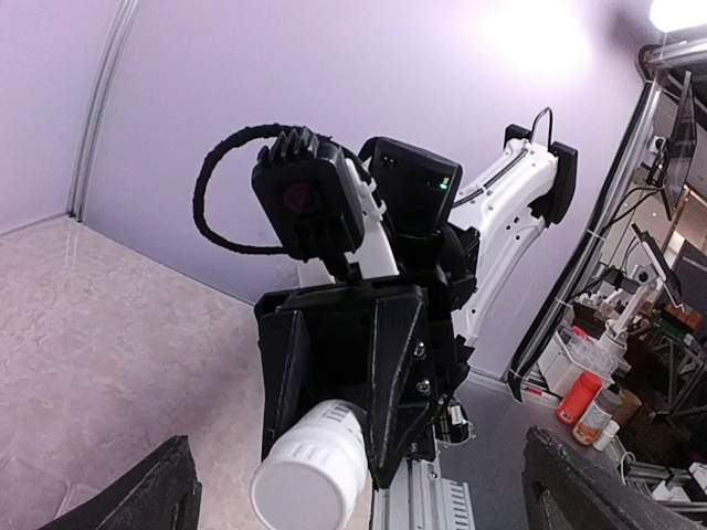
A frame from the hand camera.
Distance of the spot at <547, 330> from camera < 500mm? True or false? False.
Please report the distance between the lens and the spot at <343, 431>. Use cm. About 11.7cm.
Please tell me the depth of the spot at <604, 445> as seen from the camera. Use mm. About 600mm.
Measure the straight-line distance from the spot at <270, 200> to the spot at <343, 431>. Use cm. About 8.7cm.
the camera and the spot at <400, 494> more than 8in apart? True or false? True.
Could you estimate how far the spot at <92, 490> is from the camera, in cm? About 24.8cm.
